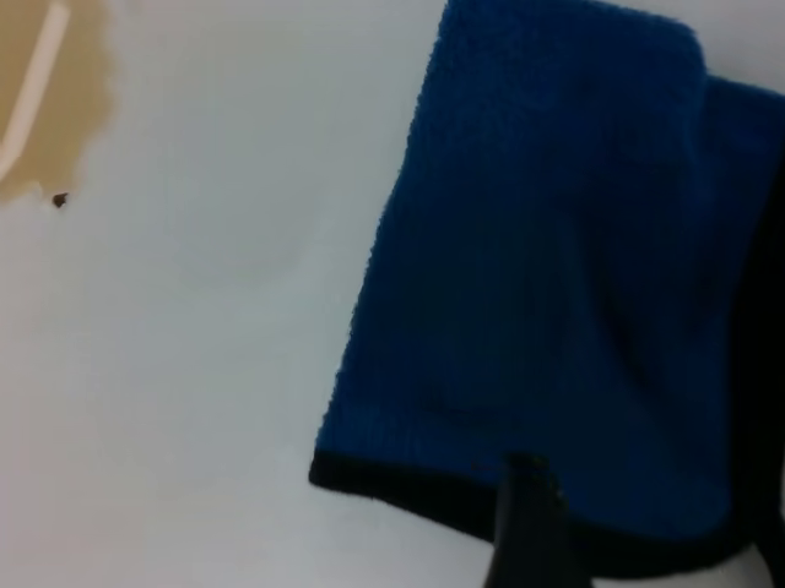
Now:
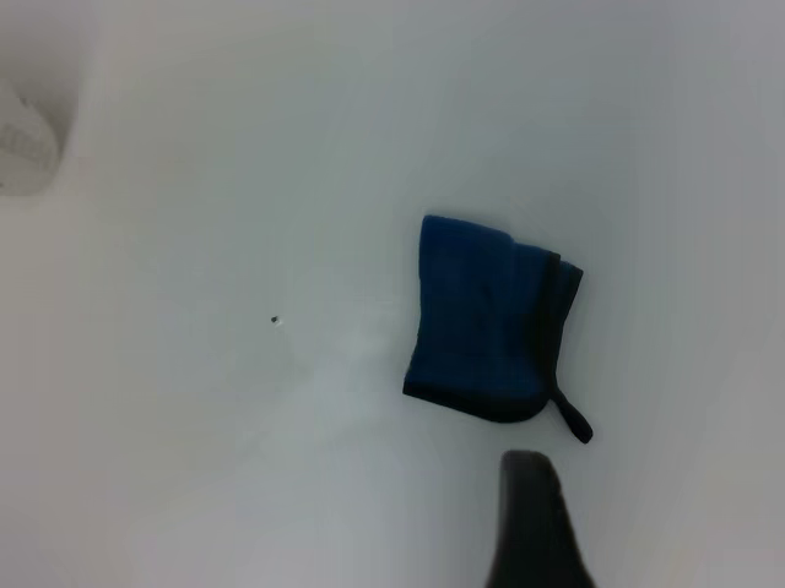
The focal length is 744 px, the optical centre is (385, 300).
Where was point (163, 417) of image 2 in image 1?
out of view
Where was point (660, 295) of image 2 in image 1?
out of view
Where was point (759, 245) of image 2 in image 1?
out of view
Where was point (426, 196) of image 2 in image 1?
out of view
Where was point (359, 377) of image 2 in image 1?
[281, 365]
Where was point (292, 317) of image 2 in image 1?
[128, 195]
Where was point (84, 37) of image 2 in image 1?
out of view
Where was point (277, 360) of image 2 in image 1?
[83, 298]
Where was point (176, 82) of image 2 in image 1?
out of view
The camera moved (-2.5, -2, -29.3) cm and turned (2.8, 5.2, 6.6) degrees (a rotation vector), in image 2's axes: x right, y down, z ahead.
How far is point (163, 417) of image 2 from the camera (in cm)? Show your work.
Same point in image 1: out of view, so can't triangulate
Depth ≈ 47.8 cm
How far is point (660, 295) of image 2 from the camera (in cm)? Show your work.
Same point in image 1: out of view, so can't triangulate
Depth ≈ 48.7 cm
